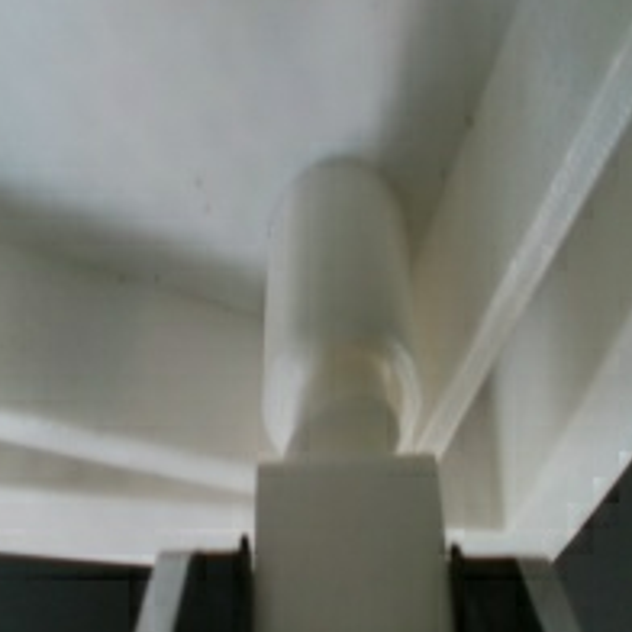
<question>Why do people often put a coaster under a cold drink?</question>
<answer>A coaster keeps moisture from the glass from marking the table.</answer>
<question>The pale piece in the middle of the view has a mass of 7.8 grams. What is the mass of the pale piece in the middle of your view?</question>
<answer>7.8 grams</answer>
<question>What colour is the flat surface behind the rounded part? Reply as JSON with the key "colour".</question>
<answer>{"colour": "white"}</answer>
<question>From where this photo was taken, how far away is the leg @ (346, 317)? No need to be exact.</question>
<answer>3 inches</answer>
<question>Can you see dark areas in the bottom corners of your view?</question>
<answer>Yes, there are dark areas in the bottom corners.</answer>
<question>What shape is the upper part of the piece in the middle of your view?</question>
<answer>Roughly cylindrical</answer>
